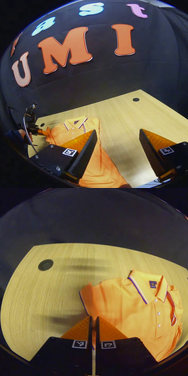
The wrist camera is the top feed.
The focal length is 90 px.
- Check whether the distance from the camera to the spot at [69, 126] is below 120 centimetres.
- Yes
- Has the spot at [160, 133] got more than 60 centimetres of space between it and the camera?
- No
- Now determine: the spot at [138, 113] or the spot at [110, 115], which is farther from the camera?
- The spot at [110, 115] is the more distant one.
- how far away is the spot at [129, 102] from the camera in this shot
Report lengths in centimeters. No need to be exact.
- About 56 centimetres from the camera.
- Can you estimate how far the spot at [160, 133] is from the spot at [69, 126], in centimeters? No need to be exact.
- approx 50 centimetres
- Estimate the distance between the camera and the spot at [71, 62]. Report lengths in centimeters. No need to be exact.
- 50 centimetres, roughly.
